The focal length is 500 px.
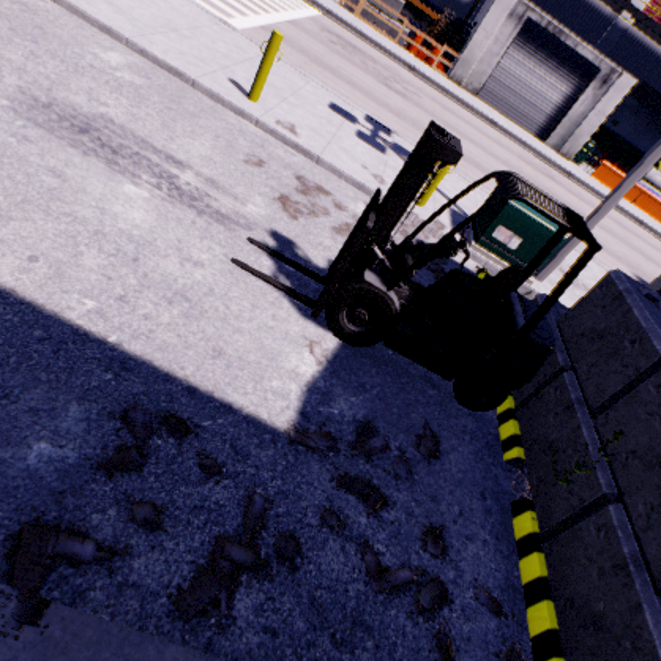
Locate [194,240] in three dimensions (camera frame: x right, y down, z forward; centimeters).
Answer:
(-153, -97, 576)

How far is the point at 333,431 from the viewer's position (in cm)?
456

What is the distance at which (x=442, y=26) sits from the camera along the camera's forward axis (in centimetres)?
3507

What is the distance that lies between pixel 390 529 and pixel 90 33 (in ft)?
30.1

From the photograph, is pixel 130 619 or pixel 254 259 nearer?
pixel 130 619

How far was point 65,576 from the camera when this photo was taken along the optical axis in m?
2.62

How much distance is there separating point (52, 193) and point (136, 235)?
87cm

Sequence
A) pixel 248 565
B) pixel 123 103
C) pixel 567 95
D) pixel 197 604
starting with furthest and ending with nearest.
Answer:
pixel 567 95 > pixel 123 103 > pixel 248 565 > pixel 197 604

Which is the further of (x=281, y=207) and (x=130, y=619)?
(x=281, y=207)

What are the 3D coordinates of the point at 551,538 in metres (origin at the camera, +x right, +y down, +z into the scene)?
(2.17, 2.07, 4.85)

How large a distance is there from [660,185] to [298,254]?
46.8 m

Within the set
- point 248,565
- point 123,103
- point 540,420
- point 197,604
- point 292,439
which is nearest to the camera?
point 197,604

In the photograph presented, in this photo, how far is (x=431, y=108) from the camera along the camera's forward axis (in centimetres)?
2219

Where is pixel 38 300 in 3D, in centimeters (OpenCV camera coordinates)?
(-233, -22, 400)

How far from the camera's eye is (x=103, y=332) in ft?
13.4

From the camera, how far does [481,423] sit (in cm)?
591

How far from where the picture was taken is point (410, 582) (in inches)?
147

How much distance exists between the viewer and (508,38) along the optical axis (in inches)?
1178

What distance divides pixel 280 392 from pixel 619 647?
3316 millimetres

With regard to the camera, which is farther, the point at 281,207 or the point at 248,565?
the point at 281,207

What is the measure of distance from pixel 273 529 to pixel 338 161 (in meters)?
7.88

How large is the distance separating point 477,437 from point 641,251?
21.2m

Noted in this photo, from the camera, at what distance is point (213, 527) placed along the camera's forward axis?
10.7ft
